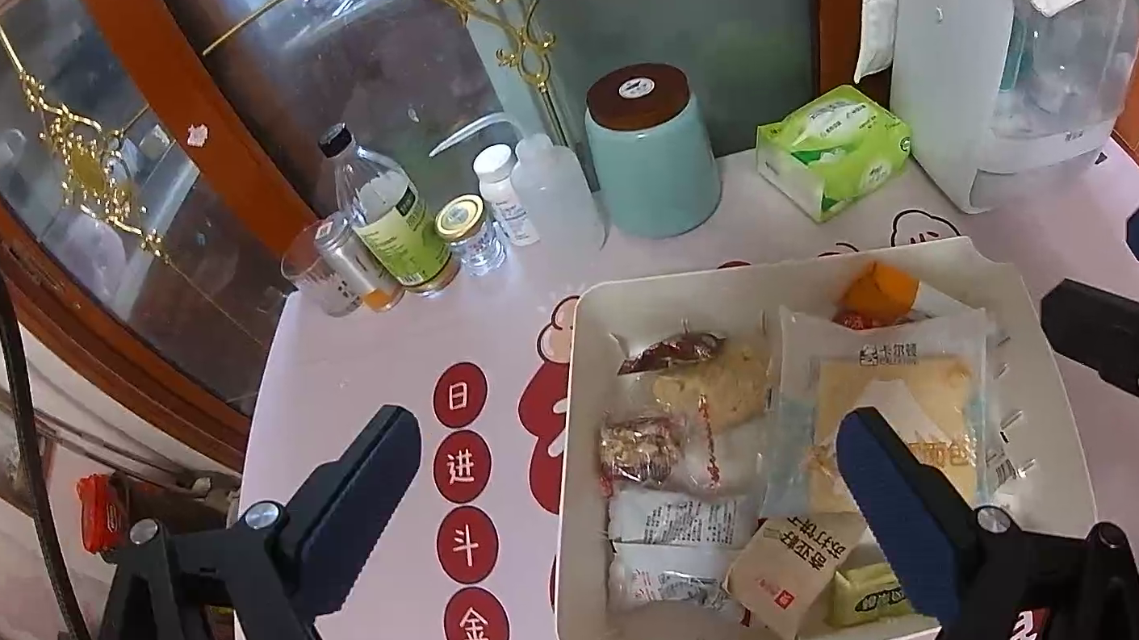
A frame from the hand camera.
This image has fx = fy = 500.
- Could you tell me the width of the teal canister seen at (650, 147)?
1: 0.164 metres 2: 0.101 metres
- 2
- What length does the teal canister seen at (650, 147) have?
1: 0.076 metres 2: 0.159 metres 3: 0.333 metres
- 2
- Length of the straight line joining the green packet seen at (838, 147) and the teal canister seen at (650, 147)?
1: 0.340 metres 2: 0.679 metres 3: 0.170 metres 4: 0.085 metres
- 3
- Work out whether the green packet seen at (838, 147) or the white tray seen at (667, 635) is the more distant one.
1: the white tray 2: the green packet
- 2
